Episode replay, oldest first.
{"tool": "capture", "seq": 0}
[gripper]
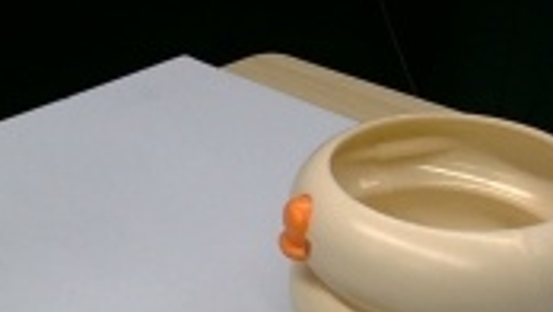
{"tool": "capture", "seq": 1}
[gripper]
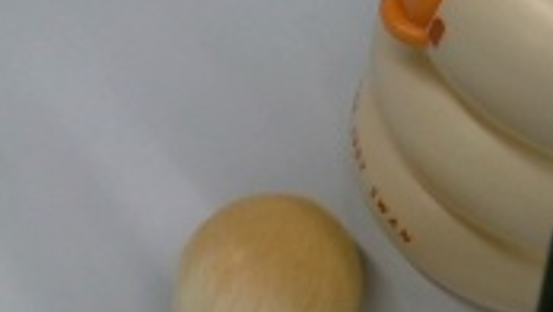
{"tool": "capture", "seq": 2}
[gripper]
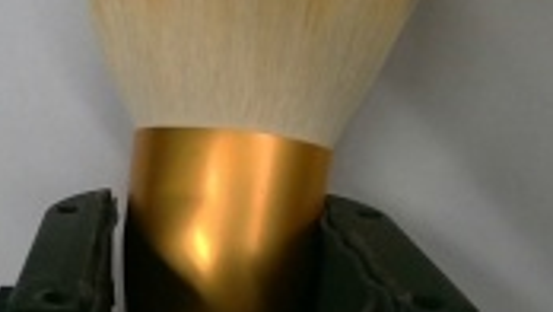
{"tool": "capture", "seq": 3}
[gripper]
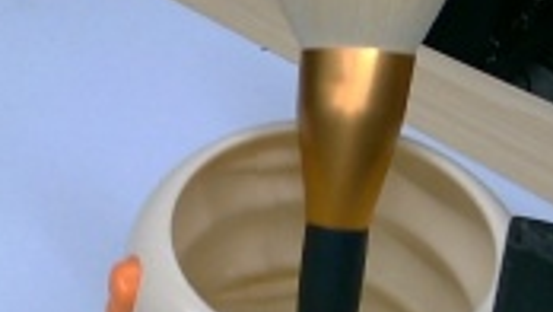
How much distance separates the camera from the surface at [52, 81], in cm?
Approximately 38.5 cm
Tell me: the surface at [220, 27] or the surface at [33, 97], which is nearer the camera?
The surface at [33, 97]
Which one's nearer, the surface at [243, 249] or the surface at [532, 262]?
The surface at [532, 262]
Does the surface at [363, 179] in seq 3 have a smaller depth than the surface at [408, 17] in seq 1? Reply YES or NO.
NO
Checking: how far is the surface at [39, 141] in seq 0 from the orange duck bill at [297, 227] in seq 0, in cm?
Approximately 31.6 cm
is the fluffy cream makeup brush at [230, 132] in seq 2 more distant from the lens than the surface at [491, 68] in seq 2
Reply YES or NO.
NO
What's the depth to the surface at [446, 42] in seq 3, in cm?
Approximately 137.4 cm
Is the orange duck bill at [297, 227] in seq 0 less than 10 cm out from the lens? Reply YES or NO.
NO
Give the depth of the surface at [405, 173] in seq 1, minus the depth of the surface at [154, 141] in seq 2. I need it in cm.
10.2 cm
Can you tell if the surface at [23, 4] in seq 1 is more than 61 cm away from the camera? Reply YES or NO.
NO
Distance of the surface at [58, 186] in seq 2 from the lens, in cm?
Approximately 11.5 cm
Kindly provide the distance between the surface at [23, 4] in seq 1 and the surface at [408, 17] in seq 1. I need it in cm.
Approximately 16.7 cm
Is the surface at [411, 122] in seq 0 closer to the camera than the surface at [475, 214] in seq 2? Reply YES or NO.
NO
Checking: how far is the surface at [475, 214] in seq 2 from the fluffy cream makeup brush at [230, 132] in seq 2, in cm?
Approximately 5.5 cm
